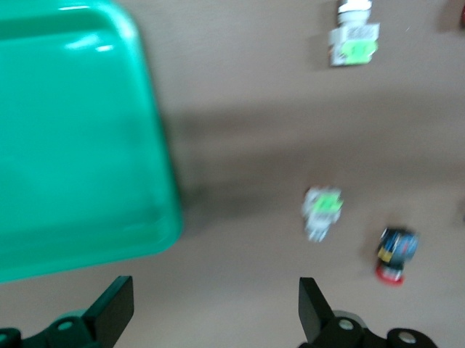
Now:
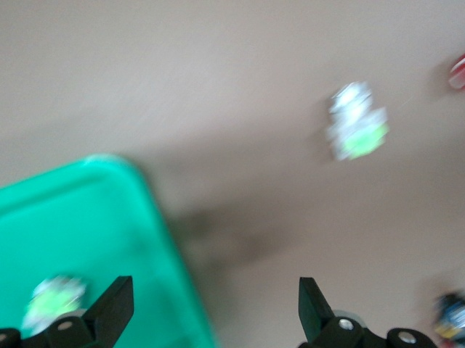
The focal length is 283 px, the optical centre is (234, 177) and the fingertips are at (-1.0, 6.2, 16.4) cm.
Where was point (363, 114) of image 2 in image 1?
[364, 23]
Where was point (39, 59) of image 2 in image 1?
out of view
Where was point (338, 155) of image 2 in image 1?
[335, 59]
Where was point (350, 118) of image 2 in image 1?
[355, 20]
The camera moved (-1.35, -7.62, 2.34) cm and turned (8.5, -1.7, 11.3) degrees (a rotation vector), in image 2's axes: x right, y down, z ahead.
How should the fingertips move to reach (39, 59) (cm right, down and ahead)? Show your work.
Same point in image 1: out of view, so can't triangulate
Estimated depth ≈ 23.8 cm
Right of the camera ≈ -16.6 cm
Down from the camera ≈ -10.0 cm
Offset = (right, down, depth) − fingertips = (-16.6, -10.0, 23.8) − (-1.0, 6.2, 16.4) = (-15.6, -16.2, 7.4) cm
Between the fingers? no
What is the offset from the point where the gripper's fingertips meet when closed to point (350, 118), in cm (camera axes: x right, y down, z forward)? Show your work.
Same point in image 1: (355, 20)
Lens distortion: small
With the camera's turn undone = (355, 20) rotated by (-8.5, 1.7, -11.3) degrees = (329, 50)
Shift in y = 50 − 118 = -68 px
Pixels from centre = 50 − 177 = -127 px
Depth = (focal length × move down − pixels from centre × move ahead) / shift = (283 × (-7.62) − (-127) × 2.34) / (-68) = (-2156.46 − (-297.18)) / (-68) = -1859.28 / (-68) = 27.3 cm
Right of the camera = (x − centre x) × depth / focal length = (350 − 234) × 27.3 / 283 = 11.2 cm
Down from the camera = (y − centre y) × depth / focal length = (118 − 177) × 27.3 / 283 = -5.7 cm
Offset = (right, down, depth) − fingertips = (11.2, -5.7, 27.3) − (-1.0, 6.2, 16.4) = (12.2, -11.9, 10.9) cm
Between the fingers? no
